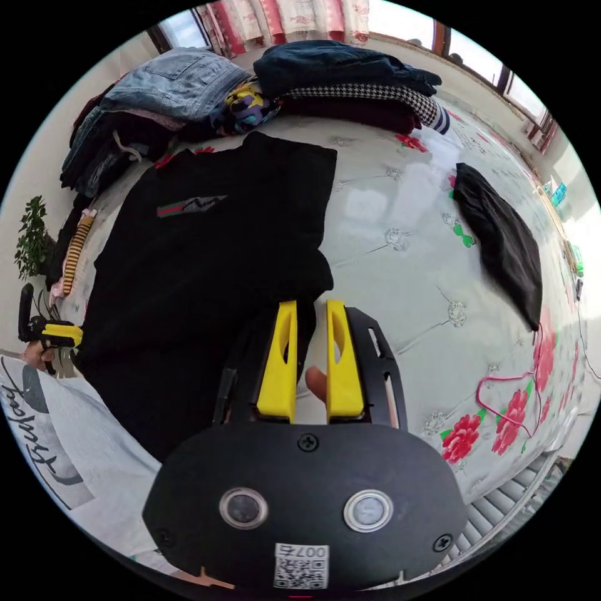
<question>Which one is farther, camera-wise: pixel <398, 290> or pixel <349, 180>?</question>
<answer>pixel <349, 180></answer>
<question>Pixel <424, 290> is how far from the camera?</question>
<answer>about 213 mm</answer>
<question>Tell me how far into the scene pixel <403, 359> sits, measured from the camera.</question>
<answer>about 199 mm</answer>
<question>Give me the range from the camera to pixel <432, 412>.</question>
<answer>about 180 mm</answer>
<question>Camera distance of pixel <409, 293>?</question>
<answer>about 214 mm</answer>
<question>Would you say pixel <422, 268> lies more than 300 mm from where the camera is? Answer yes or no.</question>
<answer>no</answer>
